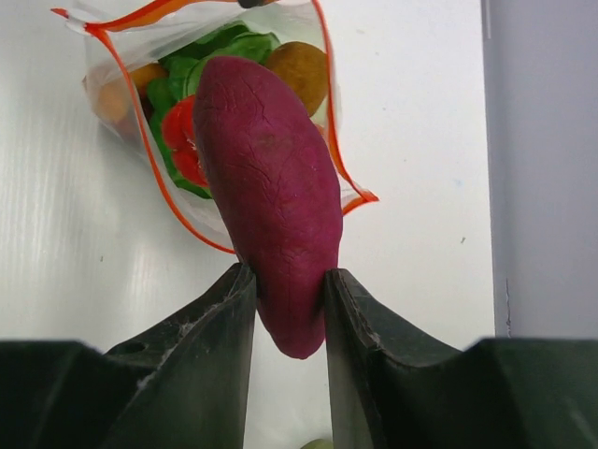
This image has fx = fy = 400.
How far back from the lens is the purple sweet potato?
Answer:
roughly 5.2 in
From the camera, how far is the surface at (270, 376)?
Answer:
roughly 16.3 in
